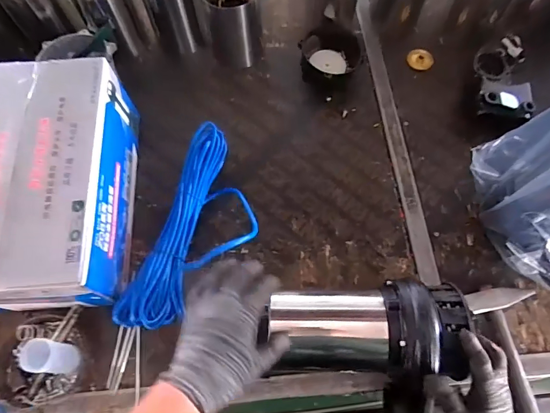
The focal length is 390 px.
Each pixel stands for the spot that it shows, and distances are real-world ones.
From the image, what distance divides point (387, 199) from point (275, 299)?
0.329 meters

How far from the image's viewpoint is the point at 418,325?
1.689 feet

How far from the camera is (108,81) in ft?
2.223

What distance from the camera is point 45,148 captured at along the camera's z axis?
59.3 centimetres

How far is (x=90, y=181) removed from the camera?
1.916ft

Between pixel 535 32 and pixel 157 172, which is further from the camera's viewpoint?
pixel 535 32

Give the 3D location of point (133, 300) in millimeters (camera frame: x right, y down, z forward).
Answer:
(-229, 152, 625)

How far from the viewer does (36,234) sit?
547 millimetres

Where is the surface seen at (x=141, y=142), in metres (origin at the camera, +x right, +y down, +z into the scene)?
(-0.276, -0.132, 0.796)

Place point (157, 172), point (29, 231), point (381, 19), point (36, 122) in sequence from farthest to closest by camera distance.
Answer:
point (381, 19) > point (157, 172) > point (36, 122) > point (29, 231)

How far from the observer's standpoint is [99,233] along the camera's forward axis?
592mm

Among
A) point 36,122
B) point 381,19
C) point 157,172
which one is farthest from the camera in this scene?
point 381,19

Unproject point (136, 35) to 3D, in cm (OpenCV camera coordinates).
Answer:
(-31.5, -39.0, 88.0)

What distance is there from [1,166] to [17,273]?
17.6cm

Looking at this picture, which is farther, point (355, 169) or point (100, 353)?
point (355, 169)

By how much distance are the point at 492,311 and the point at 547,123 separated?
312 mm

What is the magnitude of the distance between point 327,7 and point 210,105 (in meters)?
0.328

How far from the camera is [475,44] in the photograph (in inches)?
34.89

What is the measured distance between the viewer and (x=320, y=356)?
1.777 ft

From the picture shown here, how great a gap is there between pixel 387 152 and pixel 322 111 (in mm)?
165

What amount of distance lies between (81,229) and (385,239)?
51.5cm

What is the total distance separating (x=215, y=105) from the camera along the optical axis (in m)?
0.836

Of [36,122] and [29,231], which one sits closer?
[29,231]
